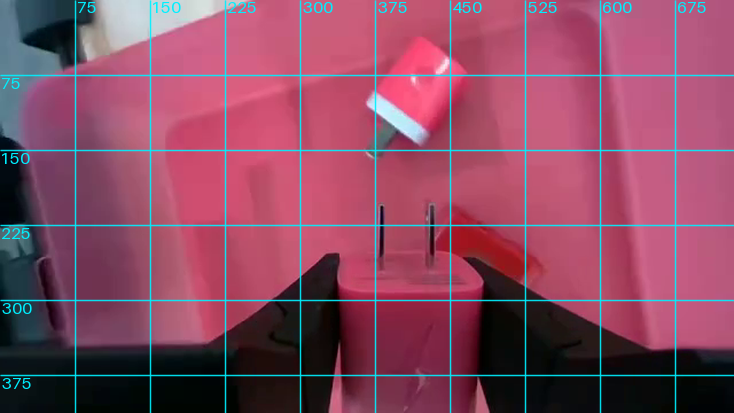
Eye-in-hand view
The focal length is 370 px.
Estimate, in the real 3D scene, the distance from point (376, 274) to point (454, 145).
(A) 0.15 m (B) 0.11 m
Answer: B
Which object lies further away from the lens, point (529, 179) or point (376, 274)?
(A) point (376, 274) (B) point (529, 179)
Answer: B
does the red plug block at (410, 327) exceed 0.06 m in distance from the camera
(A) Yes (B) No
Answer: A
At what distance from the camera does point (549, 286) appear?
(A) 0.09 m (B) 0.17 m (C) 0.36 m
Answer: B
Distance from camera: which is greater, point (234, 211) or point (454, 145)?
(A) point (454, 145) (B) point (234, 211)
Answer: B
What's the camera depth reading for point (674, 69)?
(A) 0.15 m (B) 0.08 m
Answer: A
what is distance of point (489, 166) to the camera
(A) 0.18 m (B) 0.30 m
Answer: A
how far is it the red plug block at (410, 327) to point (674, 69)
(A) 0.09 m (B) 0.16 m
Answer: B
